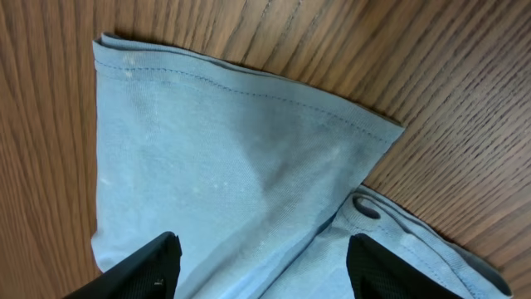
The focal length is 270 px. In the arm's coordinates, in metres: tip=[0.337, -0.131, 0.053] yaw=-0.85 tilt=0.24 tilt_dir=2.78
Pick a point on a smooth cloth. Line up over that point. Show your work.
Smooth cloth: pixel (238, 153)
Spot straight below the gripper: (287, 158)
Offset right in the picture ≈ -0.028 m
Offset up in the picture ≈ -0.001 m
Picture right, in the arm's axes = (cos(yaw), sin(yaw)) = (cos(-0.85), sin(-0.85)) = (0.660, -0.751)
Picture up, in the arm's axes = (-sin(yaw), cos(yaw)) = (0.751, 0.660)
Move = offset right * picture right + offset up * picture up = -0.028 * (0.660, -0.751) + (-0.001) * (0.751, 0.660) = (-0.019, 0.020) m
Goal = tip + move = (0.337, -0.131) + (-0.019, 0.020) = (0.318, -0.111) m
Length of the move = sqrt((-0.019)^2 + 0.020^2) = 0.028 m
Already lined up (within 0.02 m)? 0.028 >= 0.02, so no
